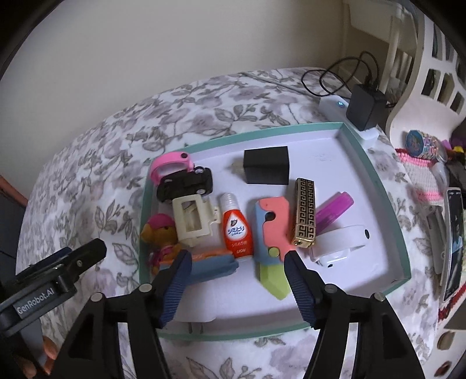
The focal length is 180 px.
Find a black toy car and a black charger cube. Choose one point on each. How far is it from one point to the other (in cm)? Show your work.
Black toy car: pixel (186, 183), depth ≈ 20.8 cm
Black charger cube: pixel (266, 169), depth ≈ 19.1 cm
Difference across the image ≈ 9.4 cm
Depth difference = 20.8 - 19.1 = 1.7 cm
Straight-line distance = √(difference across the image² + depth difference²) = √(9.4² + 1.7²) = 9.6 cm
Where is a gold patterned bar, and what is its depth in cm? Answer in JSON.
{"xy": [304, 212], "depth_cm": 16.9}
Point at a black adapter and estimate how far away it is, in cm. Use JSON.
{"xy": [363, 105], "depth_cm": 17.1}
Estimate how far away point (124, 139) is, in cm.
32.9
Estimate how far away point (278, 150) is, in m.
0.190
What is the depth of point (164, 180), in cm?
22.0
